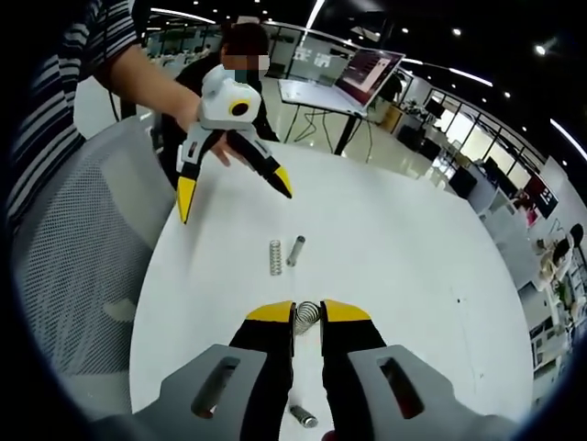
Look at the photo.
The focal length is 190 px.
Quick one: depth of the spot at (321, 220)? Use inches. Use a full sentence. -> The depth of the spot at (321, 220) is 14.3 in.
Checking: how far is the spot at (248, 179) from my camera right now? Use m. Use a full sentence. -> The depth of the spot at (248, 179) is 0.391 m.
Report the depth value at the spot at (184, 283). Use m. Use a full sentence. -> The camera is separated from the spot at (184, 283) by 0.210 m.
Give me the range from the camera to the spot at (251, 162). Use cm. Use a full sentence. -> Relative to the camera, the spot at (251, 162) sits at a depth of 28.0 cm.
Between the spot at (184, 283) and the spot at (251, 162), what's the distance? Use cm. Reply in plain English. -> Straight-line distance, the spot at (184, 283) to the spot at (251, 162): 19.9 cm.
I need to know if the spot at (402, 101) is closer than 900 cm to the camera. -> yes
